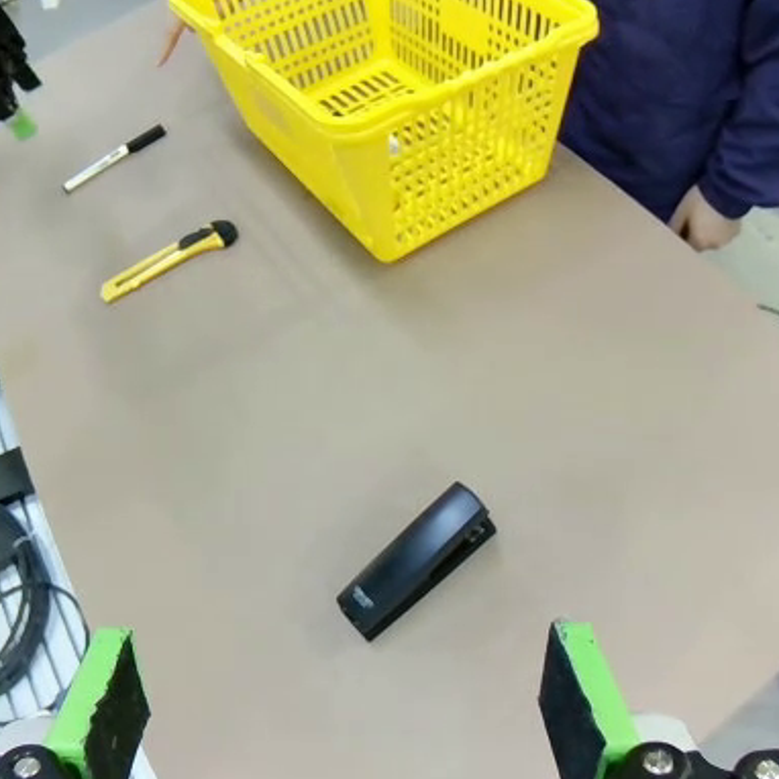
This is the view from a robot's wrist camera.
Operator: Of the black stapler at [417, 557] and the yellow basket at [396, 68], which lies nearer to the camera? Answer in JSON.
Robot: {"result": "black stapler"}
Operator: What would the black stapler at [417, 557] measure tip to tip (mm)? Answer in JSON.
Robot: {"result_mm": 113}
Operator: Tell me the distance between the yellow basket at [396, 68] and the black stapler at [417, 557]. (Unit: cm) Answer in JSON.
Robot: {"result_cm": 58.6}
